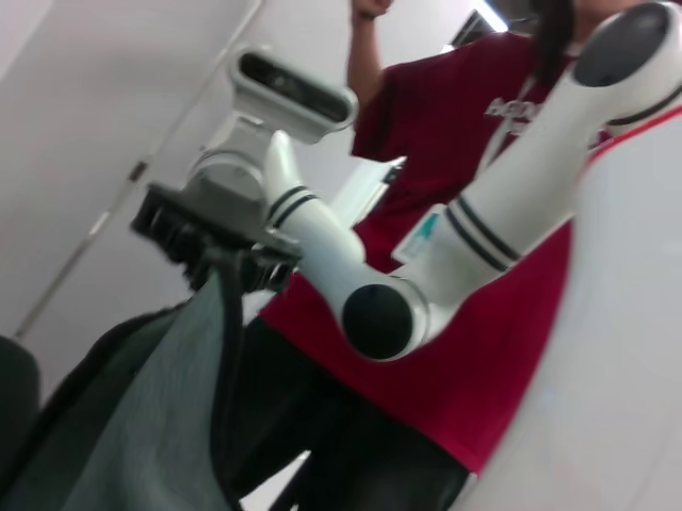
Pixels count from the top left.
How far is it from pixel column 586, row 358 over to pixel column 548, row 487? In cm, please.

6.3

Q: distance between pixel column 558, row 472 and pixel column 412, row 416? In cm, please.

54.0

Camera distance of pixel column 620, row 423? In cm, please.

28.1

